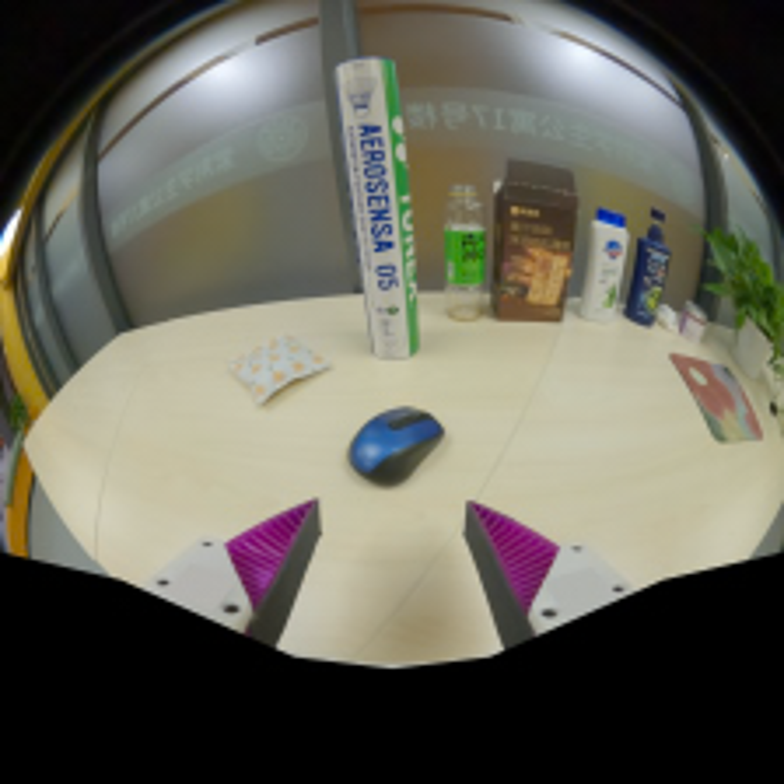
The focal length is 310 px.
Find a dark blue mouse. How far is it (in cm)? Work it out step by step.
Location: (397, 442)
Edge pixels: (362, 473), (422, 414)
Size in the image = √((422 − 362)² + (473 − 414)²) = 84 px
Real size ≈ 7.5 cm
Distance from the camera = focal length × real size / size in the image = 310 × 7.5 / 84 = 27.7 cm
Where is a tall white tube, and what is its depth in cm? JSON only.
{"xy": [372, 211], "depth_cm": 27.5}
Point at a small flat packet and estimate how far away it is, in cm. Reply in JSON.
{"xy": [281, 365], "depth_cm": 36.9}
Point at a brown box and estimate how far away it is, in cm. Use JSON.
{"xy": [533, 243], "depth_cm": 36.4}
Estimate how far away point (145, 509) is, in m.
0.237
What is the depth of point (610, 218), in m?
0.325
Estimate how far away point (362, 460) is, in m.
0.248
